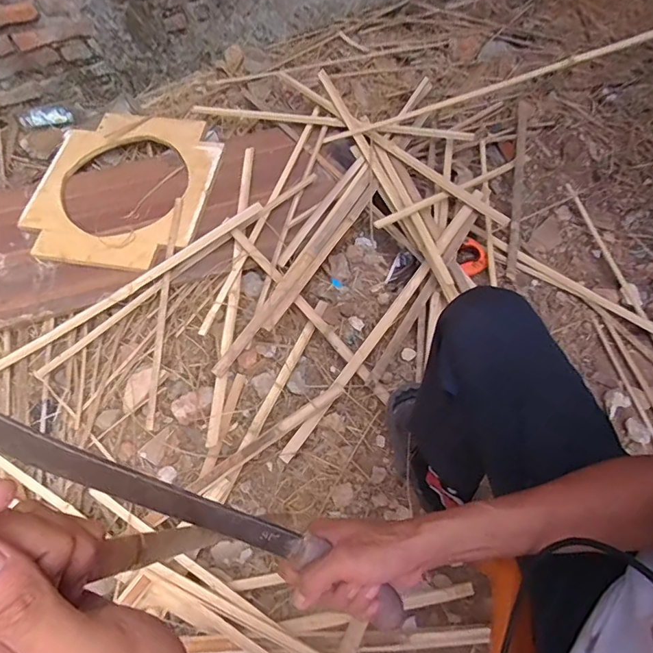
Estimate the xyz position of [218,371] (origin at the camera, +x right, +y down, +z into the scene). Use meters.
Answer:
(-0.224, 0.093, 0.947)

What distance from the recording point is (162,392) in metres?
0.974

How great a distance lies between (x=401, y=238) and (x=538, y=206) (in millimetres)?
394

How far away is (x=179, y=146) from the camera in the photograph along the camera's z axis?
1241mm

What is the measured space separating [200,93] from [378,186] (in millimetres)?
692

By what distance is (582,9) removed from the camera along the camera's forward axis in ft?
4.808

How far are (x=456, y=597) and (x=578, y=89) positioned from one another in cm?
142.7

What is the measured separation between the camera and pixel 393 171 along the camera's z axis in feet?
3.702

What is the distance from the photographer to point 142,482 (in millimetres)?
362

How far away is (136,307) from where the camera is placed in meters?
1.060

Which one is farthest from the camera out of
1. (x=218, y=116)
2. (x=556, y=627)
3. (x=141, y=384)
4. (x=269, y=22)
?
(x=269, y=22)

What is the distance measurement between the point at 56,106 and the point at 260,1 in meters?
0.684

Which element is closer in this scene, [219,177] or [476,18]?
[219,177]

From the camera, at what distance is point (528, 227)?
115.1 cm

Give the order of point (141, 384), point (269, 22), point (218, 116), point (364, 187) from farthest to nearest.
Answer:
1. point (269, 22)
2. point (218, 116)
3. point (364, 187)
4. point (141, 384)

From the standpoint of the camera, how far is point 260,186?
116.9 cm

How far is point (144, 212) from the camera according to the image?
114.5cm

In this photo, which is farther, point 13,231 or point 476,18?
point 476,18

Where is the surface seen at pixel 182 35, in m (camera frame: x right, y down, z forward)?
(-0.426, -0.857, 1.382)

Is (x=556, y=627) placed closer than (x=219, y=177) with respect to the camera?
Yes

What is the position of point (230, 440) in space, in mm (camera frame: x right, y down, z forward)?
(-201, 240, 948)

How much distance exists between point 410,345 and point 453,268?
0.201 metres

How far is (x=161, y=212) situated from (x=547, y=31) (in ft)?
4.292
